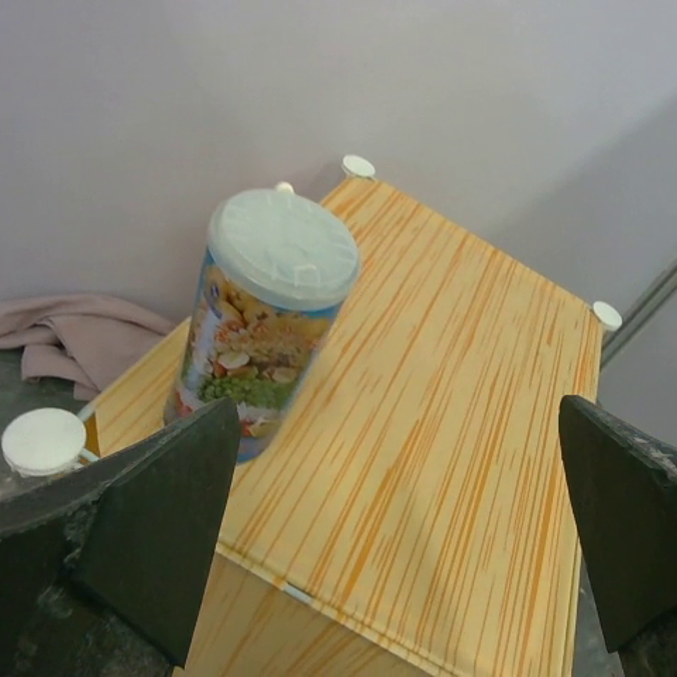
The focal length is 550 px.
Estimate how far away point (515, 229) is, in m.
0.748
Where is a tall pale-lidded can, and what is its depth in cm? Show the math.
Pixel: (272, 318)
Opposite edges: (197, 289), (317, 352)
Size in the image = √((317 - 197)² + (352 - 289)²) = 136 px
Real size ≈ 5.9 cm
Distance from the camera = focal length × real size / size in the image = 550 × 5.9 / 136 = 23.9 cm
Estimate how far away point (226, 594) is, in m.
0.307
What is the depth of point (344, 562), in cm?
29.6
